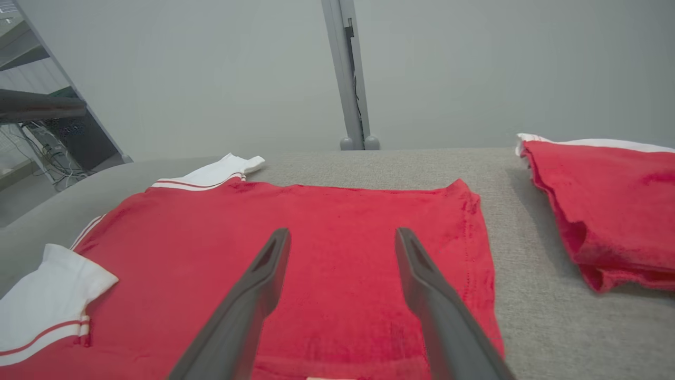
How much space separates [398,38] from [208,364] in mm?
625

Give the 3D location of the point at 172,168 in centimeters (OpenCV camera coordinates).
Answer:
(-29.0, -7.3, 45.6)

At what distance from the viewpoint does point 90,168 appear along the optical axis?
1610 millimetres

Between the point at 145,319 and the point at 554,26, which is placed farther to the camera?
the point at 554,26

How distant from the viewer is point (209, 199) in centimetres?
31.5

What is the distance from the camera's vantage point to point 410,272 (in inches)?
3.20

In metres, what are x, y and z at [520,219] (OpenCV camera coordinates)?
(0.144, 0.008, 0.201)

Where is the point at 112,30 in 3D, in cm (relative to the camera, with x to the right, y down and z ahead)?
(-63.3, -50.4, 70.2)

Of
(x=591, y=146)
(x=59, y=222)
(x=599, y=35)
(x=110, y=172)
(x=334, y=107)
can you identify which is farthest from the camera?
(x=334, y=107)

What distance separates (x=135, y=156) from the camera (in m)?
1.023

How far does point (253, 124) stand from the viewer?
77.1 centimetres

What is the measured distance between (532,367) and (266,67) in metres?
0.738

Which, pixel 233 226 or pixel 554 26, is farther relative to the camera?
pixel 554 26

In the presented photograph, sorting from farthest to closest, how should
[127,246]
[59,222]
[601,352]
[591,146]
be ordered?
[59,222] → [127,246] → [591,146] → [601,352]

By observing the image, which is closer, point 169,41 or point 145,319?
point 145,319

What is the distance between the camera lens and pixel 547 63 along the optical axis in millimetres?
470

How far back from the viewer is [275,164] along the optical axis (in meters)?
0.375

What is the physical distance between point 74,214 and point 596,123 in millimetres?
939

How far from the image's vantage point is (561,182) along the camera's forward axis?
180 millimetres

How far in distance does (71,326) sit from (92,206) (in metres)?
0.274

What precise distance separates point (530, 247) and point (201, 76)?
0.846 meters

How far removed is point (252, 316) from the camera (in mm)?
70

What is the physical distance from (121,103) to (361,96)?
2.731 feet
